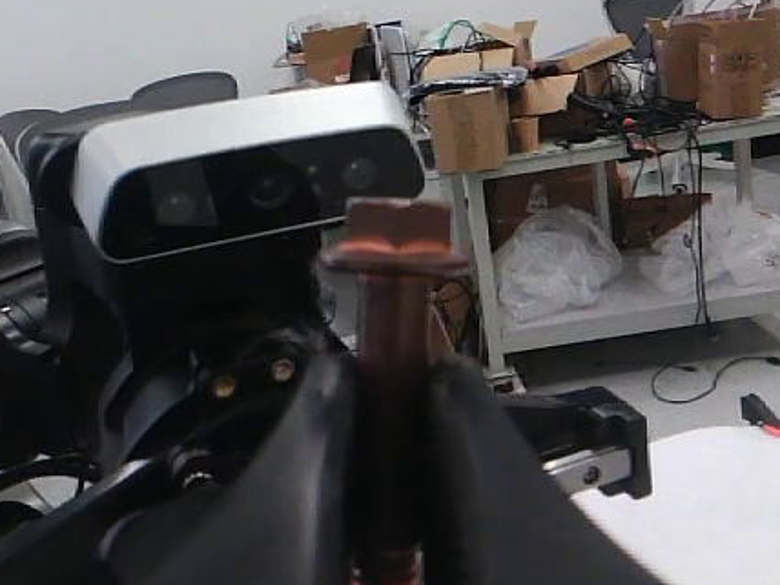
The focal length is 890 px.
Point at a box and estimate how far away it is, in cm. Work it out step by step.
Pixel: (472, 117)
Endpoints: (465, 92), (472, 170)
Size in the image = sqrt((472 - 465)^2 + (170 - 92)^2) = 78 px
Physical size ≈ 19.8 cm
Distance = focal length * physical size / size in the image = 890 * 19.8 / 78 = 225.9 cm
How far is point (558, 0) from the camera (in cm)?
370.8
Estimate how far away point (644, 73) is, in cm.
256.3
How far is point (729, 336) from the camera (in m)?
2.605
